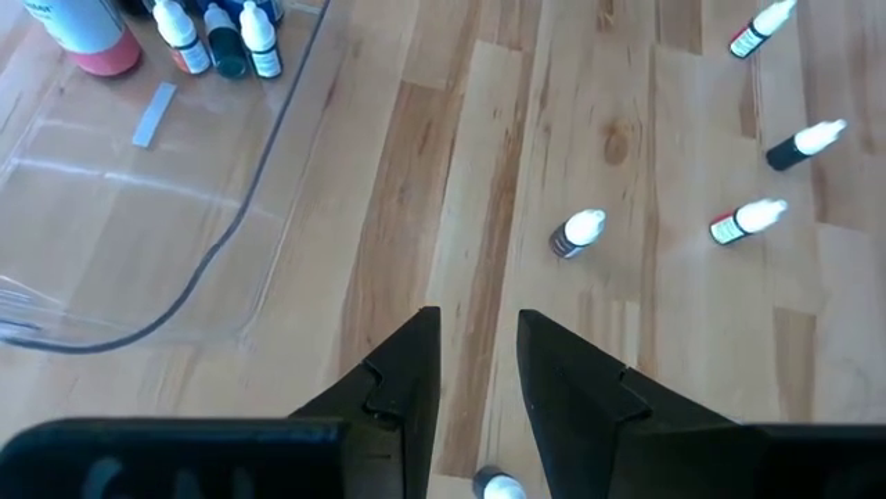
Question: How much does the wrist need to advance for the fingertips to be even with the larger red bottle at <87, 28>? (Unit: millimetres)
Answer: The larger red bottle at <87, 28>: 162 millimetres.

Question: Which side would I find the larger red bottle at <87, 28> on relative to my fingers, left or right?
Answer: Pretty sure it's left.

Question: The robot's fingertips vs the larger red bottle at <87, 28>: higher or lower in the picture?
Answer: In the picture, the robot's fingertips appear lower than the larger red bottle at <87, 28>.

